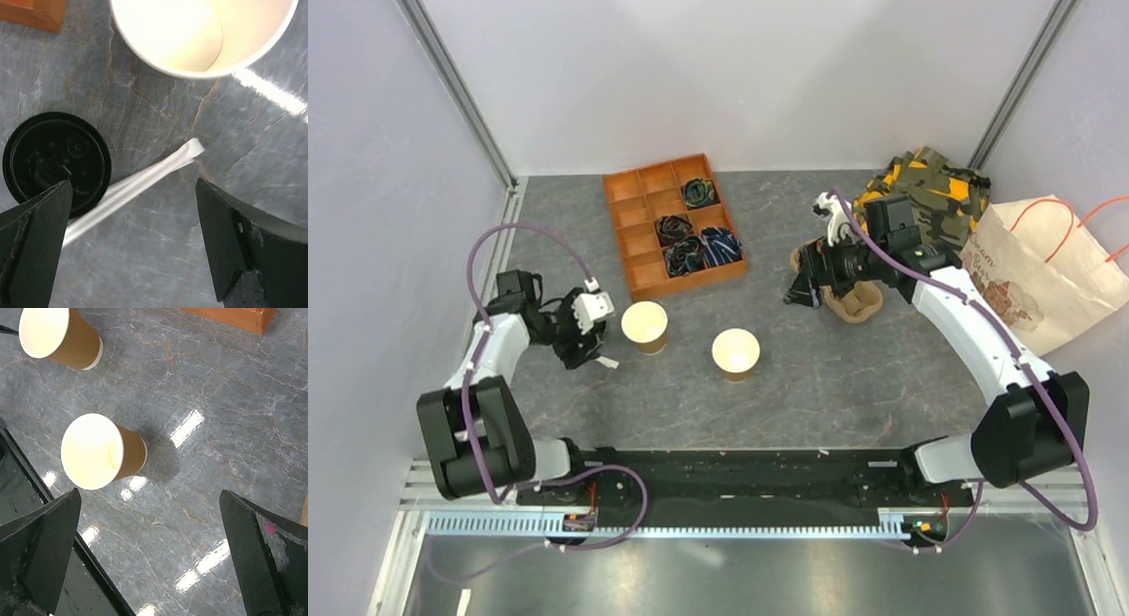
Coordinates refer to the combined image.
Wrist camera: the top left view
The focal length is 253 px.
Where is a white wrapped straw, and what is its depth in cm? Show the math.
Location: (139, 181)
Opposite edges: (121, 180), (133, 197)
Size in the image = √((133 - 121)² + (197 - 180)²) = 21 px
Real size ≈ 1.9 cm
Distance = focal length · real size / size in the image = 253 · 1.9 / 21 = 22.9 cm
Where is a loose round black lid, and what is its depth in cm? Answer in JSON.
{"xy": [56, 161], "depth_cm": 22.2}
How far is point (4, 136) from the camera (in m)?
0.23
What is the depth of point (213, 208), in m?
0.12
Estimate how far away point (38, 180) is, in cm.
22.5
